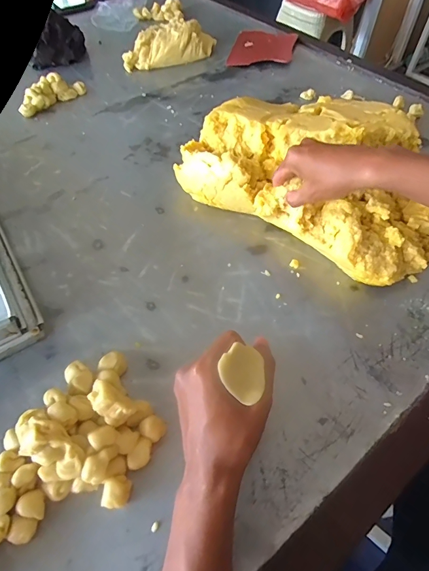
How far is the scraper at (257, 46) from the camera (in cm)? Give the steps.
Edges: (231, 49), (293, 48)
Actual span ≈ 13.8 cm
Span in the image = sqrt((293 - 231)^2 + (49 - 48)^2) = 62 px
Focal length ≈ 370 px
Distance from the camera = focal length * actual span / span in the image = 370 * 13.8 / 62 = 82.4 cm
